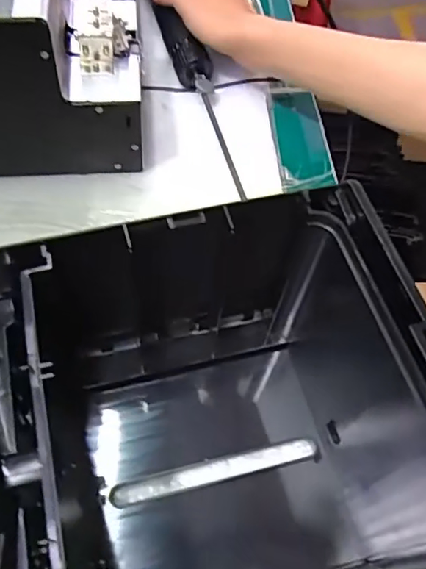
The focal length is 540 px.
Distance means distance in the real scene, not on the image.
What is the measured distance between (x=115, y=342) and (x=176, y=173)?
0.569 ft

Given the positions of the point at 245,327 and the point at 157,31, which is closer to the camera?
the point at 245,327

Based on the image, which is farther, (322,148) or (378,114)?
(322,148)

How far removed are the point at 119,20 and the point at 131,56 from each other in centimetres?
3.1

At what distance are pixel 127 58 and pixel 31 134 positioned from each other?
9.4 centimetres

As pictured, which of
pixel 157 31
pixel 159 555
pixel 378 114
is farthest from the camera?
pixel 157 31

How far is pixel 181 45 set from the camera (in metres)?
0.480

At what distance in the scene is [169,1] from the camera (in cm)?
48.7

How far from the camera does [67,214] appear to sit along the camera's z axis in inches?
16.24

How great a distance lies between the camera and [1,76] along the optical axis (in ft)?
1.148

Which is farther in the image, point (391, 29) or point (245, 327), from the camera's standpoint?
point (391, 29)

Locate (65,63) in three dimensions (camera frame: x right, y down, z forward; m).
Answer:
(-0.111, -0.166, 0.396)

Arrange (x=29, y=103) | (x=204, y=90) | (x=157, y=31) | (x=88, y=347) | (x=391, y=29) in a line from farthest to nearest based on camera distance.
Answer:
(x=391, y=29) > (x=157, y=31) > (x=204, y=90) > (x=29, y=103) > (x=88, y=347)

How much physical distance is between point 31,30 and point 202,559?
12.87 inches

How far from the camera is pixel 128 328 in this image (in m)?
0.343

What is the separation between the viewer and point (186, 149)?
0.469 meters

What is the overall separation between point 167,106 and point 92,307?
0.236 m

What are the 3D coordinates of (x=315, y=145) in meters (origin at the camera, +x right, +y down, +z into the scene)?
(0.092, -0.126, 0.492)

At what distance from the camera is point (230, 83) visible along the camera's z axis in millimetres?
500

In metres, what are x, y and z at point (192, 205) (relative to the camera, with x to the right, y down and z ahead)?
(-0.017, -0.065, 0.443)

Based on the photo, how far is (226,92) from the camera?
49.3 cm

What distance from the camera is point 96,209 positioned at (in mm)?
414

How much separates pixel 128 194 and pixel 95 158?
0.039 metres
